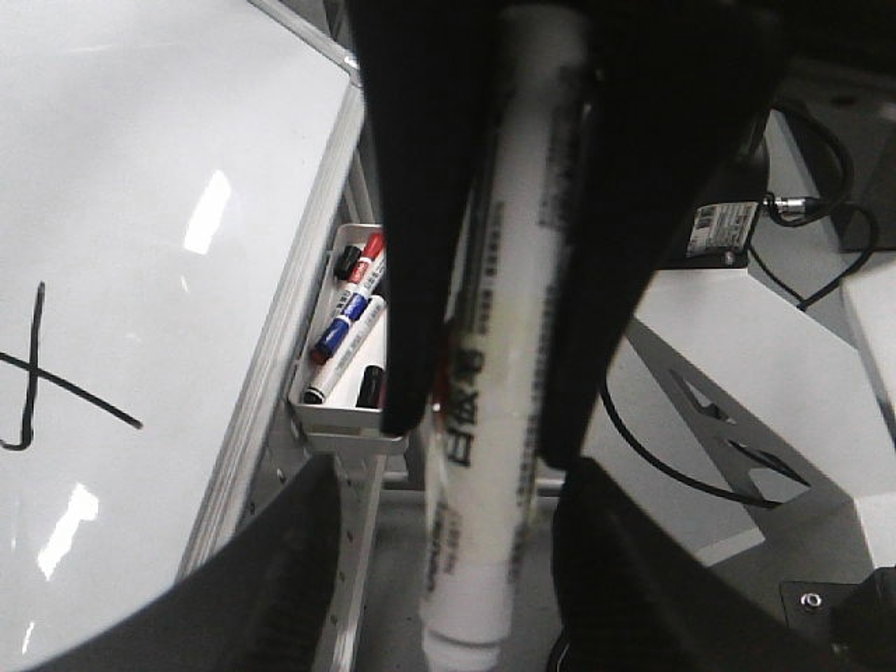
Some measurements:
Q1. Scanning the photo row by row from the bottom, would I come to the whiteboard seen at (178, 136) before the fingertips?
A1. no

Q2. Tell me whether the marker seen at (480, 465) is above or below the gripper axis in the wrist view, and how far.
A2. up: 14 millimetres

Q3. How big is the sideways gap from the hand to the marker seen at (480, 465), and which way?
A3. right: 5 millimetres

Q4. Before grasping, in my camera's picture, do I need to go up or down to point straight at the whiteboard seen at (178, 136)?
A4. up

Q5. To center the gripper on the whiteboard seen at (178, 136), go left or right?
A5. left

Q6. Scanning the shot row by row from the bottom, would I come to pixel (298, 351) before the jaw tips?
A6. no

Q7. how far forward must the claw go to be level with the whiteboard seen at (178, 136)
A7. around 307 millimetres

